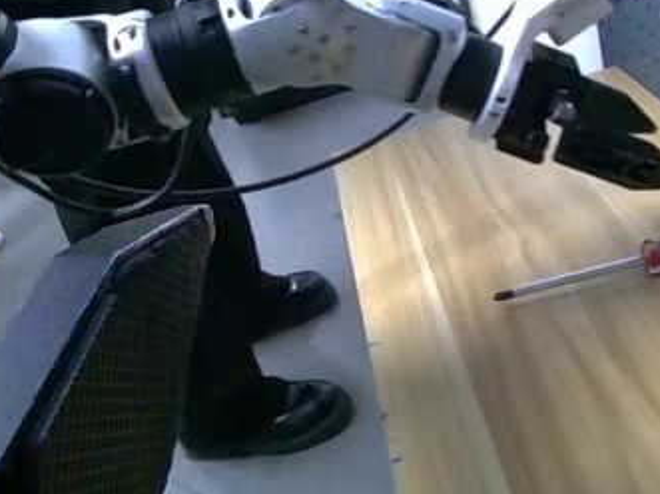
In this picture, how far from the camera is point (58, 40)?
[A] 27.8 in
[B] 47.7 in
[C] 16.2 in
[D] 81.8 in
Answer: C
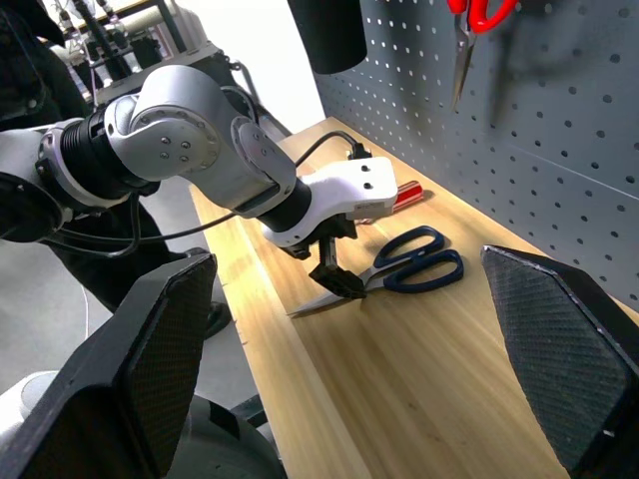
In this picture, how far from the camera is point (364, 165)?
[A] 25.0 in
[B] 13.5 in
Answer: B
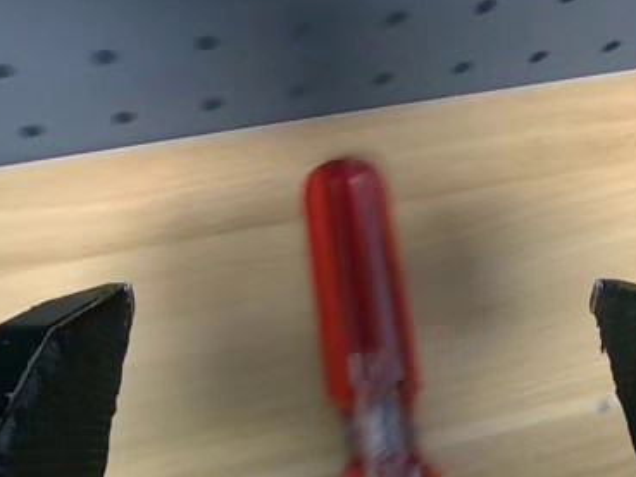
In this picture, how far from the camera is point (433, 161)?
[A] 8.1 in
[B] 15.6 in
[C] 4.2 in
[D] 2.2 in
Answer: A
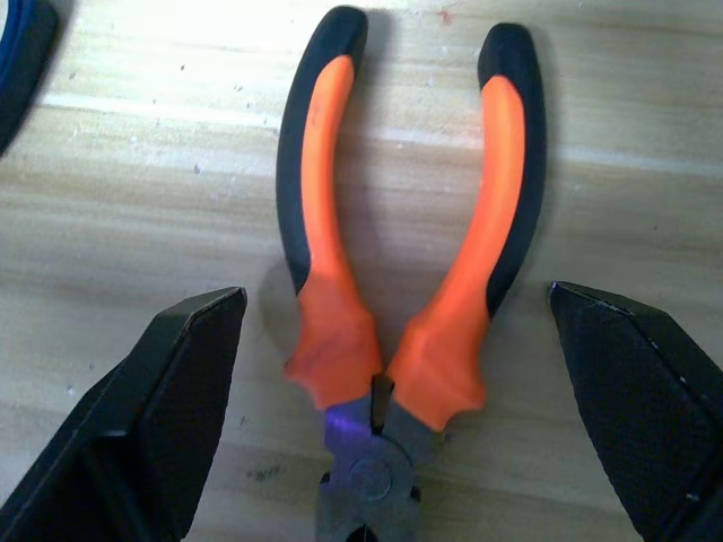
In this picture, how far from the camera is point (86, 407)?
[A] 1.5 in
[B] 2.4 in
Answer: B
